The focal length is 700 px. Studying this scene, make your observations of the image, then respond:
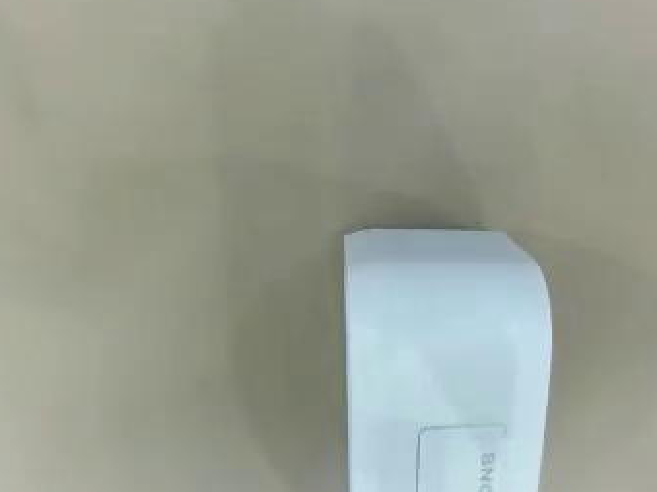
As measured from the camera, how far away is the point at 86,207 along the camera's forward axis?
22.3 centimetres

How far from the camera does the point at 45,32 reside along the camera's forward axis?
8.34 inches

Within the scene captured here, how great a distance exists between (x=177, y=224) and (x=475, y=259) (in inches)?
3.99

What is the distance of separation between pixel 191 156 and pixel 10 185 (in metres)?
0.065

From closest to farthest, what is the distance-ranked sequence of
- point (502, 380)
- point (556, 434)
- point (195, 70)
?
point (502, 380)
point (195, 70)
point (556, 434)

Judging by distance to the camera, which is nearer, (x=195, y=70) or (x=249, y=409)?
(x=195, y=70)

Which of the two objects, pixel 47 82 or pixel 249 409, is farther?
pixel 249 409

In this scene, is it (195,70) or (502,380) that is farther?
(195,70)

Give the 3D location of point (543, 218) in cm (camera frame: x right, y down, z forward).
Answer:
(6.8, -1.0, 21.8)

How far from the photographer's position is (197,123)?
0.710ft

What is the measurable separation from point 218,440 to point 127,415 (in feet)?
0.112

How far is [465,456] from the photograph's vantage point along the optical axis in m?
0.161

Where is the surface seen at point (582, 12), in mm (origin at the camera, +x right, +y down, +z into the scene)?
(79, -75, 204)

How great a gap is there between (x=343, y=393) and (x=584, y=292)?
88mm

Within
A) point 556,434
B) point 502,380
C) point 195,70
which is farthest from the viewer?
point 556,434

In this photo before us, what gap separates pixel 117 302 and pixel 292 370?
63 mm

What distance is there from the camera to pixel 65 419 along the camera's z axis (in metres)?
0.240

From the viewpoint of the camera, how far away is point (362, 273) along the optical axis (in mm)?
162

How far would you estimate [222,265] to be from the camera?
22.6cm

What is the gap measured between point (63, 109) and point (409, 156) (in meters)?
0.112

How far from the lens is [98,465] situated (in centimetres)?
24.4

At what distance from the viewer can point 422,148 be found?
215 millimetres

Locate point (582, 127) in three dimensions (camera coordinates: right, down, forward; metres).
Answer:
(0.080, -0.039, 0.212)
